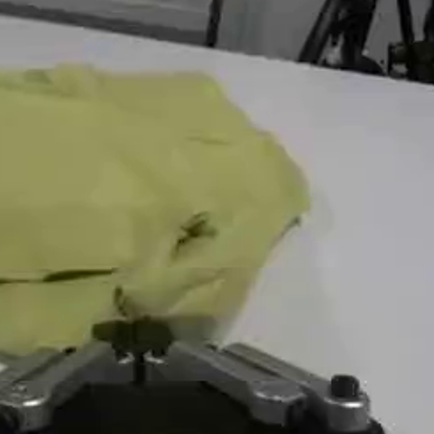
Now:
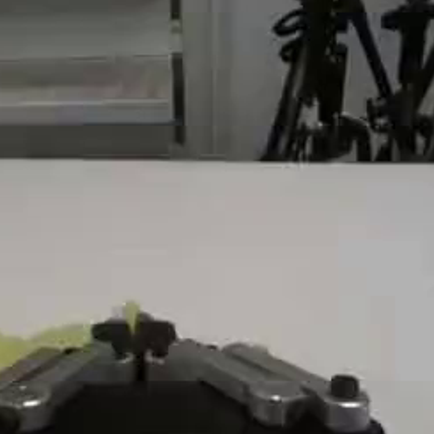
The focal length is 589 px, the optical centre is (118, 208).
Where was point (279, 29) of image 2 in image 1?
out of view
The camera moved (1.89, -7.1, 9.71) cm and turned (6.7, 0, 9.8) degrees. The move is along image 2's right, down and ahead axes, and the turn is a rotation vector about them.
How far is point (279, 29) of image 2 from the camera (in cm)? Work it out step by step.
Same point in image 1: out of view, so can't triangulate
Depth by eye ≈ 121.5 cm
